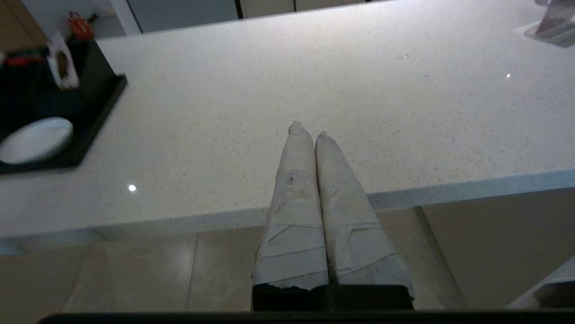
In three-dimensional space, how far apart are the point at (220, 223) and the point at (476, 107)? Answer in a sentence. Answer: From the point at (220, 223) to the point at (476, 107) it is 39.4 centimeters.
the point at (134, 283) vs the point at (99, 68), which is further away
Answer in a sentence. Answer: Of the point at (134, 283) and the point at (99, 68), the one with the larger depth is the point at (134, 283).
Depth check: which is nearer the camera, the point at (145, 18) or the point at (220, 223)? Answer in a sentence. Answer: For the point at (145, 18) versus the point at (220, 223), closer to the camera is the point at (220, 223).
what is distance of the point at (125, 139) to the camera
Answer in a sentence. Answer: In camera coordinates, the point at (125, 139) has a depth of 45.4 centimeters.
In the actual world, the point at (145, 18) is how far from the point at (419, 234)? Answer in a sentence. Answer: The point at (419, 234) lies at a distance from the point at (145, 18) of about 197.4 centimeters.
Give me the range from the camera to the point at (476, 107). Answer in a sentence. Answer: The photo places the point at (476, 107) at a depth of 41.7 centimeters.
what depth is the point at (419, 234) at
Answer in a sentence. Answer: From the lens, the point at (419, 234) is about 124.8 centimeters away.
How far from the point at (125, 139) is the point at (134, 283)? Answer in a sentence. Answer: Between the point at (134, 283) and the point at (125, 139), the distance is 102.1 centimeters.
